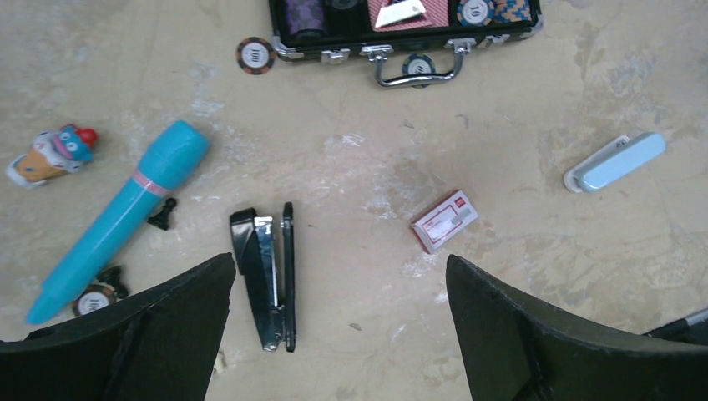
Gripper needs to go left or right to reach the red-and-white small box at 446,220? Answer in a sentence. For alignment with the red-and-white small box at 446,220, the direction of travel is right.
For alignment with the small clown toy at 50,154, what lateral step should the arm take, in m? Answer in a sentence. The sideways correction needed to align the end effector with the small clown toy at 50,154 is 0.268 metres to the left.
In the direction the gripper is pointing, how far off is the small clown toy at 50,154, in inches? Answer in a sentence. The approach depth from the fingertips to the small clown toy at 50,154 is about 6.5 inches.
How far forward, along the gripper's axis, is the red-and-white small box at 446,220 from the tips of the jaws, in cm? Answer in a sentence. The remaining forward travel before the fingers are even with the red-and-white small box at 446,220 is 17.8 centimetres.
